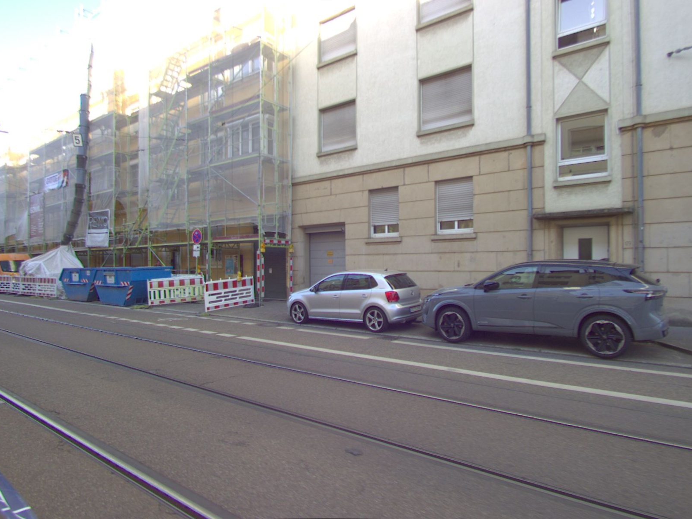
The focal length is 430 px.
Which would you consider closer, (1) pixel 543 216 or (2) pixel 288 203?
(1) pixel 543 216

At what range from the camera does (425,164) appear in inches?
534

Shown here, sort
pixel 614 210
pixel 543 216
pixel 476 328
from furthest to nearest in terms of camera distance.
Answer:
pixel 543 216, pixel 614 210, pixel 476 328

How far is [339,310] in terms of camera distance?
35.2 ft

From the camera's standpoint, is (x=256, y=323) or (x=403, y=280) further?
(x=256, y=323)

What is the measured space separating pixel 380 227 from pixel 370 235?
453 millimetres

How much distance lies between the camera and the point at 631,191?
10.4m

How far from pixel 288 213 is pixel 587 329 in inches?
449

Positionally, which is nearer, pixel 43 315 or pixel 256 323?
pixel 256 323

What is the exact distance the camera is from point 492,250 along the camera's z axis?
485 inches

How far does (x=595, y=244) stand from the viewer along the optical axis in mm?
11273

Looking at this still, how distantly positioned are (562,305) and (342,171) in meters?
9.43

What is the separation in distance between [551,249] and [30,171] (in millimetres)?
33977

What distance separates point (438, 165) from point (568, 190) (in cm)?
366

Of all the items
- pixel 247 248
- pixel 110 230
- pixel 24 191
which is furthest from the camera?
pixel 24 191

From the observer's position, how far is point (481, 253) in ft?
41.0

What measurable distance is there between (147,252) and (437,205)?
1715 cm

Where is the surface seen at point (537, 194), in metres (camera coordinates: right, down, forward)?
(5.06, -1.67, 11.61)

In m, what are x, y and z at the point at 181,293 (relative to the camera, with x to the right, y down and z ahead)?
(-6.50, 1.32, 16.79)

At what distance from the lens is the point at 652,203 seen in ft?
33.4

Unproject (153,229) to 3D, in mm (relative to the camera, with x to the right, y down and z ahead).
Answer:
(-9001, -1360, 19800)

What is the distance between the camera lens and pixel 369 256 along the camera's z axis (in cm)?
1475

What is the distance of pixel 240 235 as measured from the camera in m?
18.8
